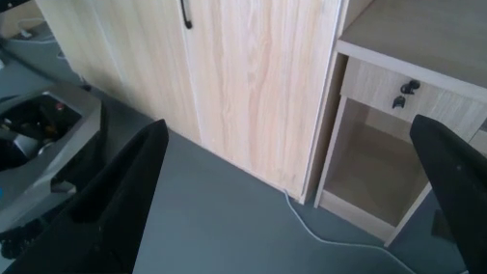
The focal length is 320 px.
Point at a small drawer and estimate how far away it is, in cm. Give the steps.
Pixel: (372, 84)
Endpoints: (346, 77), (480, 124)
Span in the image = √((480 - 346)² + (124 - 77)²) = 142 px
Real span ≈ 26.2 cm
Depth = focal length · real span / span in the image = 320 · 26.2 / 142 = 59.0 cm
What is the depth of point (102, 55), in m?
1.13
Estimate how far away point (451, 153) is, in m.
0.10
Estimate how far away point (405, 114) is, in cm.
64.8
